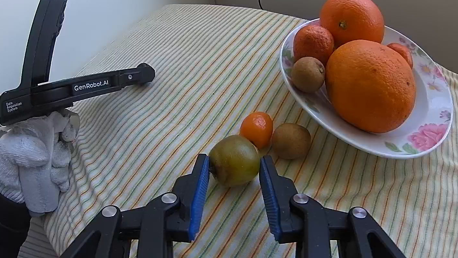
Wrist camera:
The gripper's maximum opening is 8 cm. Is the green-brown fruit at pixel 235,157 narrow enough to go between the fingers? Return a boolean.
true
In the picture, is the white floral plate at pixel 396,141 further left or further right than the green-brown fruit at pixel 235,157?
right
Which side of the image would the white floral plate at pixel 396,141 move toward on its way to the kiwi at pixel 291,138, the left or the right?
left
